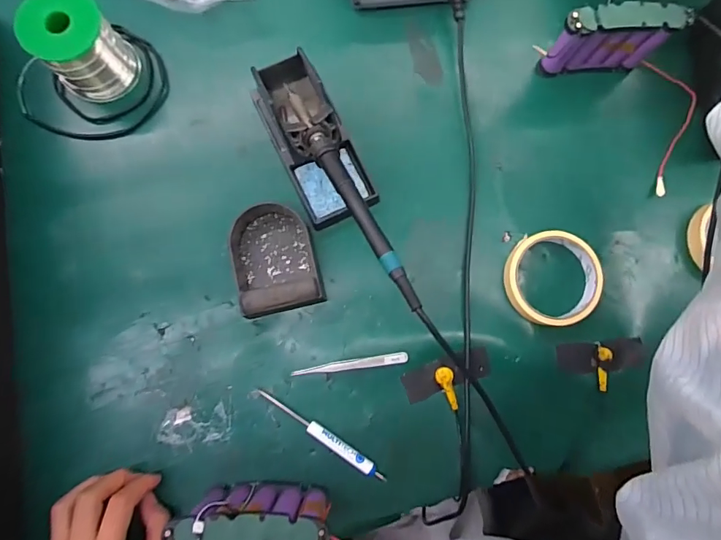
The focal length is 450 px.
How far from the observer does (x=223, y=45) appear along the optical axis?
0.47m

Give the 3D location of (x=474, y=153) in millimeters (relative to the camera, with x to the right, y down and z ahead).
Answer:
(114, -115, 445)

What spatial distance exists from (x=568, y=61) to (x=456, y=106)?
0.394ft

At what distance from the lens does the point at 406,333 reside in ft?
1.41

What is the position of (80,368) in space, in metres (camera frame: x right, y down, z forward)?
(-0.254, 0.090, 0.430)

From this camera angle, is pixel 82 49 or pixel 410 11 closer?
pixel 82 49

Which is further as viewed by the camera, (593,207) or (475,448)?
(593,207)

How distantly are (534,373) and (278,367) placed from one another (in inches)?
9.59

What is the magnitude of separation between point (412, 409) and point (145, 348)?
0.26m

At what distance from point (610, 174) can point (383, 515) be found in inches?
16.10

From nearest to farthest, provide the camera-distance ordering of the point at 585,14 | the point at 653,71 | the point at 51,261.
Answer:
the point at 585,14
the point at 51,261
the point at 653,71

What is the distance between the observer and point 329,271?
44.9 centimetres

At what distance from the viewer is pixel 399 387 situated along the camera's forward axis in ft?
1.41

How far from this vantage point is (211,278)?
443 mm

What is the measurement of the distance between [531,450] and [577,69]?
0.39m

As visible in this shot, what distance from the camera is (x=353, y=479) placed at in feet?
1.39

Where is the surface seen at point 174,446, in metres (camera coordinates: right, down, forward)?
(-0.167, 0.160, 0.422)

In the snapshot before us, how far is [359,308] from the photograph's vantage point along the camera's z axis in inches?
17.33

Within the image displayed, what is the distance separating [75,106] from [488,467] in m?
0.53

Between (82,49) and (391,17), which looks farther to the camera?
(391,17)

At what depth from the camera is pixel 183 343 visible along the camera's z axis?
1.434 feet

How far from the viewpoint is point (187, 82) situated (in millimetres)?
469

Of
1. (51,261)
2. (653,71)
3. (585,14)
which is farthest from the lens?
(653,71)
